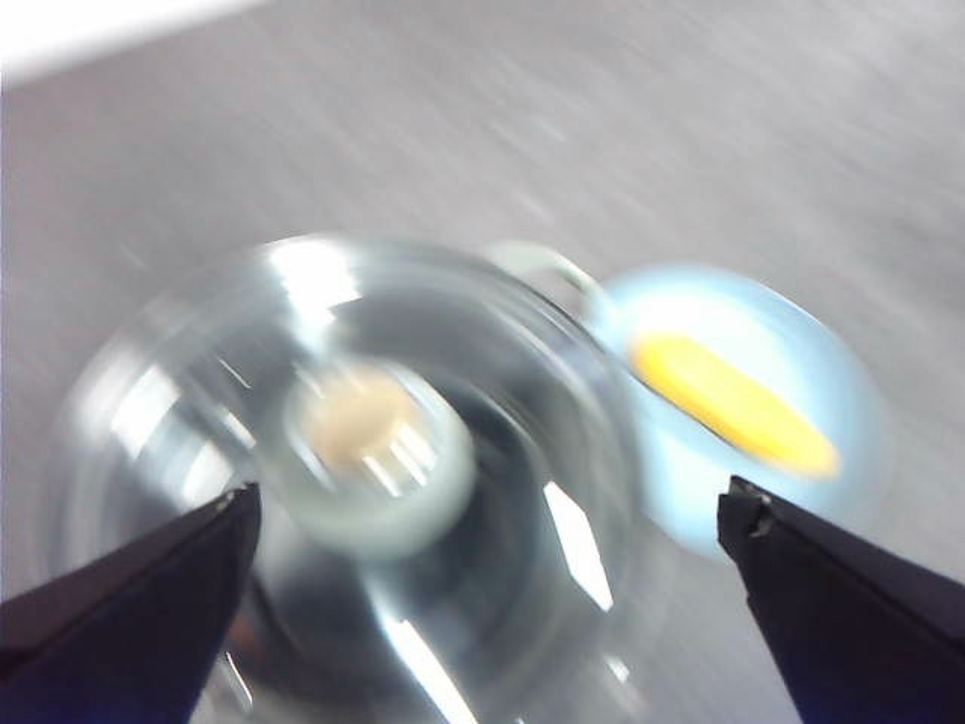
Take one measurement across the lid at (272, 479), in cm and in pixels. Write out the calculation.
True span ≈ 23.7 cm
Endpoints: (50, 478), (640, 481)
Span in pixels = √((640 - 50)² + (481 - 478)²) = 590 px
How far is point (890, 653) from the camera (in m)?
0.086
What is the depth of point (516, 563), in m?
0.348
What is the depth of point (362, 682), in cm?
31.9
